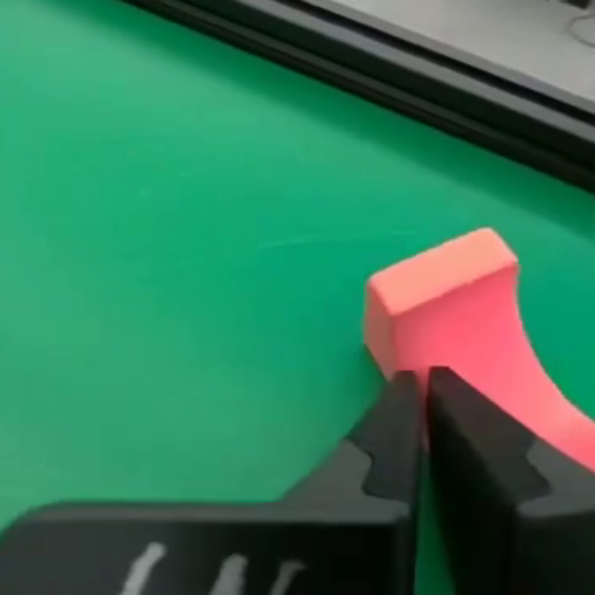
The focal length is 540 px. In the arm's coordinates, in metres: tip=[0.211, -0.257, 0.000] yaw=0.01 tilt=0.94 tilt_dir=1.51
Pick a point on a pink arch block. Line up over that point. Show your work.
Pink arch block: at (458, 323)
Spot straight below the gripper: (416, 391)
Error right in the picture ≈ 0.006 m
Error up in the picture ≈ 0.009 m
Picture right, in the arm's axes = (cos(yaw), sin(yaw)) = (cos(0.01), sin(0.01)) = (1.000, 0.010)
Picture up, in the arm's axes = (-sin(yaw), cos(yaw)) = (-0.010, 1.000)
Move = error right × picture right + error up × picture up = 0.006 × (1.000, 0.010) + 0.009 × (-0.010, 1.000) = (0.006, 0.009) m
New position = tip + move = (0.211, -0.257) + (0.006, 0.009) = (0.217, -0.248) m
Distance to move = √(0.006² + 0.009²) = 0.011 m
Lined up to begin with (within 0.02 m)? 0.011 < 0.02, so yes
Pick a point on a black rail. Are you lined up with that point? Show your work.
Black rail: at (529, 116)
Spot straight below the gripper: (416, 391)
Error right in the picture ≈ 0.035 m
Error up in the picture ≈ 0.082 m
Picture right, in the arm's axes = (cos(yaw), sin(yaw)) = (cos(0.01), sin(0.01)) = (1.000, 0.010)
Picture up, in the arm's axes = (-sin(yaw), cos(yaw)) = (-0.010, 1.000)
Move = error right × picture right + error up × picture up = 0.035 × (1.000, 0.010) + 0.082 × (-0.010, 1.000) = (0.034, 0.082) m
New position = tip + move = (0.211, -0.257) + (0.034, 0.082) = (0.245, -0.175) m
Distance to move = √(0.034² + 0.082²) = 0.089 m
Lined up (within 0.02 m)? 0.089 ≥ 0.02, so no
